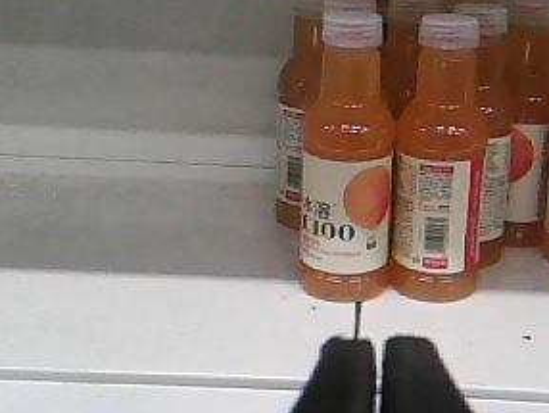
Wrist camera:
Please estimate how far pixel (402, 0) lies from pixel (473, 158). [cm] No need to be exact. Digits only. 15
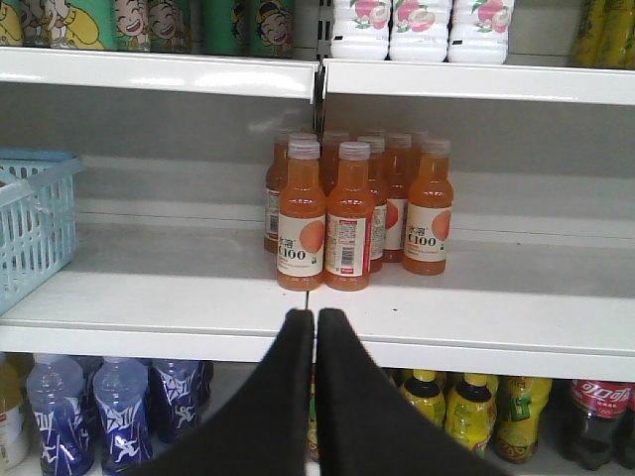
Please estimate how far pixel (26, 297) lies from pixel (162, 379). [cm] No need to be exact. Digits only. 23
